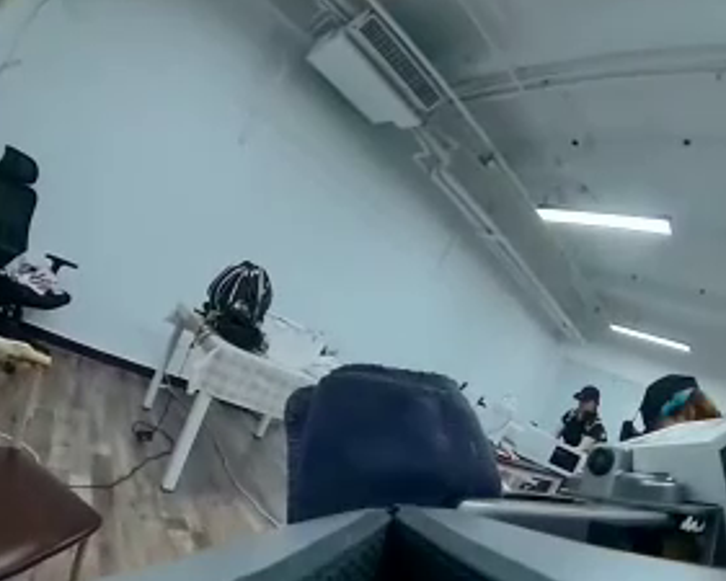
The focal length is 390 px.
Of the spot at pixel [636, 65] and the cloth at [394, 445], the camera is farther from the spot at pixel [636, 65].
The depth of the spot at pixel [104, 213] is 2.5 metres.
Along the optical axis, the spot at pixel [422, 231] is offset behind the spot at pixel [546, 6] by 2.1 metres.
